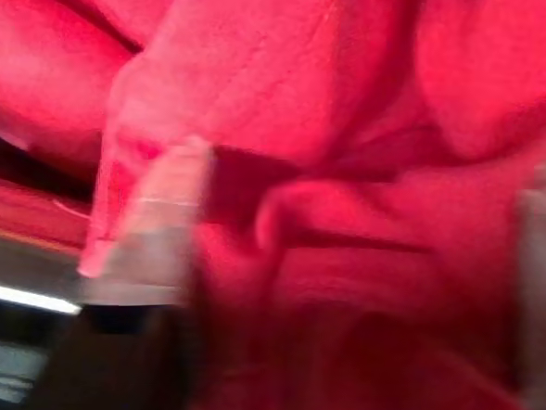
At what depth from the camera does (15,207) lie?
139 mm

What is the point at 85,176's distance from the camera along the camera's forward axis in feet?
0.507

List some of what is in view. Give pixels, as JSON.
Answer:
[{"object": "red garment", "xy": [352, 19]}]

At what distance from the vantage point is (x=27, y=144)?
0.501 ft

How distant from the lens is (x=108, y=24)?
0.483ft
